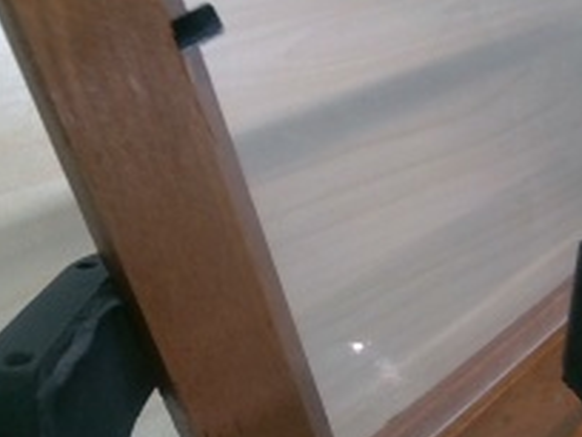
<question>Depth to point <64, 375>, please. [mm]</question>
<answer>~67 mm</answer>
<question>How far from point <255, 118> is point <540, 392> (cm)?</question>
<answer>~14.3 cm</answer>
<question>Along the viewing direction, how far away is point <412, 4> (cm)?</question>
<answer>~30.1 cm</answer>
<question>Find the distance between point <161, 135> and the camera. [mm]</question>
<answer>~79 mm</answer>
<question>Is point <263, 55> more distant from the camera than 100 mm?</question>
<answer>yes</answer>
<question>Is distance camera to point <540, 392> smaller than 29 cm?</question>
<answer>yes</answer>
